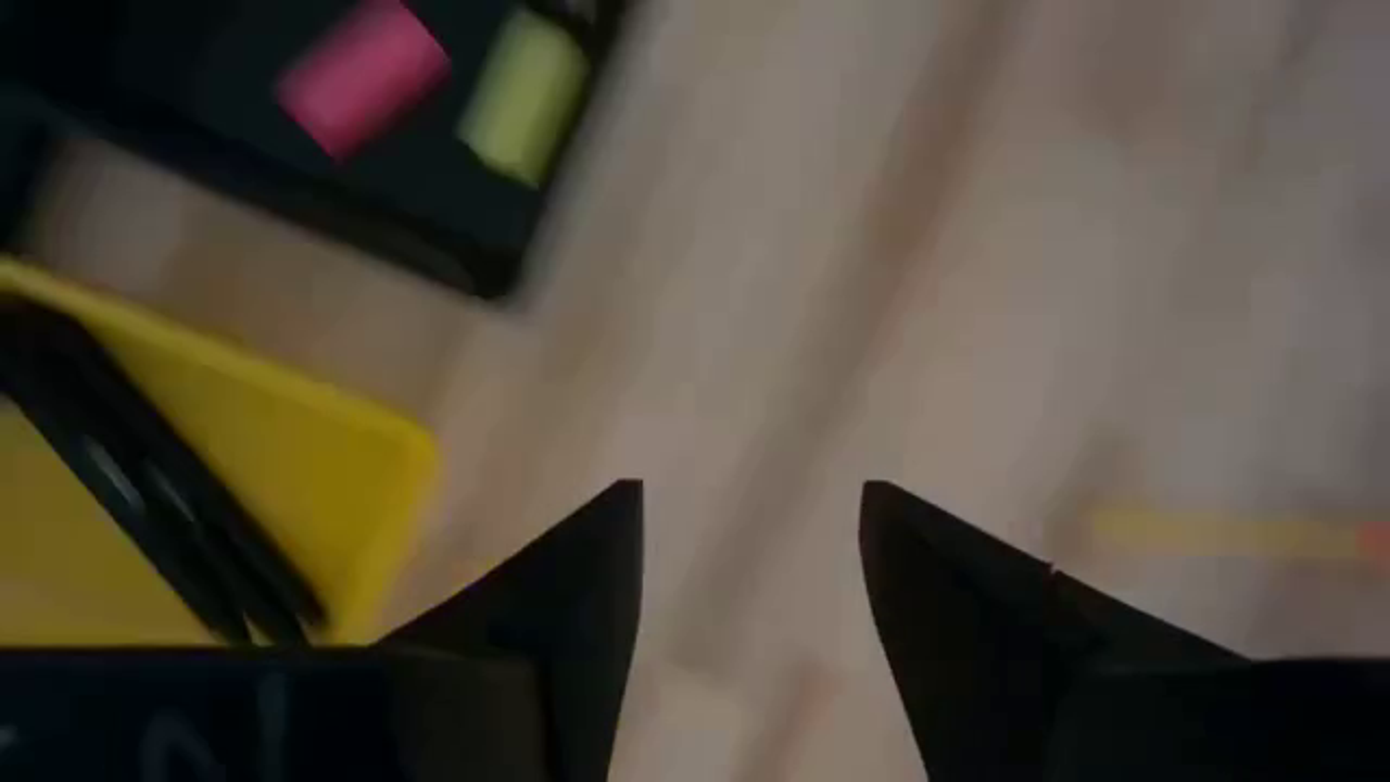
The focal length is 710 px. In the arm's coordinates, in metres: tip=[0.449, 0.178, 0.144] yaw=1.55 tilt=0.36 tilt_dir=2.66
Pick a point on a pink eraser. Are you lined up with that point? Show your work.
Pink eraser: pixel (361, 70)
Spot straight below the gripper: (661, 438)
Gap right in the image ≈ -0.094 m
Gap up in the image ≈ 0.117 m
Image right, in the arm's axes = (cos(yaw), sin(yaw)) = (cos(1.55), sin(1.55)) = (0.021, 1.000)
Image up, in the arm's axes = (-sin(yaw), cos(yaw)) = (-1.000, 0.021)
Move = gap right * image right + gap up * image up = -0.094 * (0.021, 1.000) + 0.117 * (-1.000, 0.021) = (-0.119, -0.092) m
Goal = tip + move = (0.449, 0.178) + (-0.119, -0.092) = (0.330, 0.086) m
Length of the move = sqrt((-0.119)^2 + (-0.092)^2) = 0.150 m
Lined up (within 0.02 m)? 0.150 >= 0.02, so no
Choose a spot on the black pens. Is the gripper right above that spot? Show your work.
Black pens: pixel (131, 489)
Spot straight below the gripper: (661, 438)
Gap right in the image ≈ -0.163 m
Gap up in the image ≈ -0.011 m
Image right, in the arm's axes = (cos(yaw), sin(yaw)) = (cos(1.55), sin(1.55)) = (0.021, 1.000)
Image up, in the arm's axes = (-sin(yaw), cos(yaw)) = (-1.000, 0.021)
Move = gap right * image right + gap up * image up = -0.163 * (0.021, 1.000) + (-0.011) * (-1.000, 0.021) = (0.008, -0.163) m
Goal = tip + move = (0.449, 0.178) + (0.008, -0.163) = (0.457, 0.015) m
Length of the move = sqrt(0.008^2 + (-0.163)^2) = 0.163 m
Lined up (within 0.02 m)? 0.163 >= 0.02, so no
